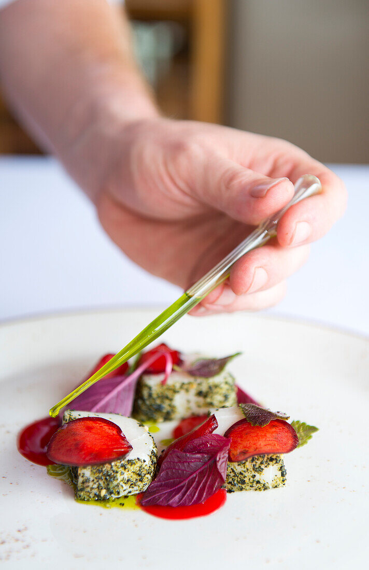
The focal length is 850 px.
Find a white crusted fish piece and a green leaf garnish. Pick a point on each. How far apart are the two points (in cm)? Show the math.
White crusted fish piece: pixel (182, 394), depth: about 39.7 cm
Green leaf garnish: pixel (207, 366), depth: about 40.0 cm
Offset across the image: about 1.7 cm
Depth offset = 40.0 - 39.7 = 0.3 cm
Total distance = sqrt(offset across the image^2 + depth offset^2) = sqrt(1.7^2 + 0.3^2) = 1.7 cm
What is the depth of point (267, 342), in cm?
45.7
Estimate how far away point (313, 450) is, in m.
0.36
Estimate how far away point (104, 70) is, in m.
0.57
